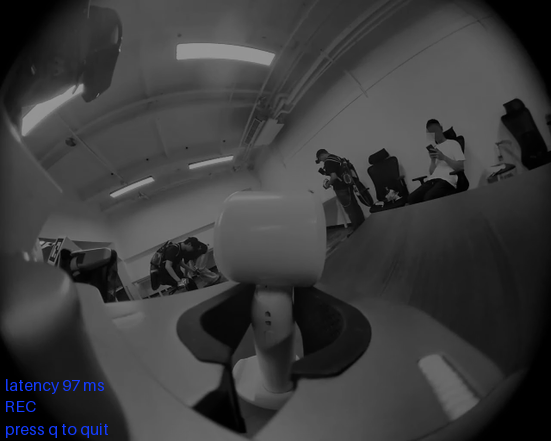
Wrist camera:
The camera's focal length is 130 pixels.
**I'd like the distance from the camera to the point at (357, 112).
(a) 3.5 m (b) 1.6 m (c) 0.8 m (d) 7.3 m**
b

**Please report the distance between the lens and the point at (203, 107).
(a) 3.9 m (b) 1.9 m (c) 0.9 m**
b

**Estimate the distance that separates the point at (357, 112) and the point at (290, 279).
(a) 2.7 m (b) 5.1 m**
a

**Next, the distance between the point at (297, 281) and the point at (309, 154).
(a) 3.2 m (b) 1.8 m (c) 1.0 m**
a

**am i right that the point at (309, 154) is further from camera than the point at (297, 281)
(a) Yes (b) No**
a

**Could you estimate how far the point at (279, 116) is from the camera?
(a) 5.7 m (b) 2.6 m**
b

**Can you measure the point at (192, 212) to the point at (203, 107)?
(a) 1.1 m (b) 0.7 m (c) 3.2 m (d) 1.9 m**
c

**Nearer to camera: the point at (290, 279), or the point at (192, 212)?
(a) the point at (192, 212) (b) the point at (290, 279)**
b

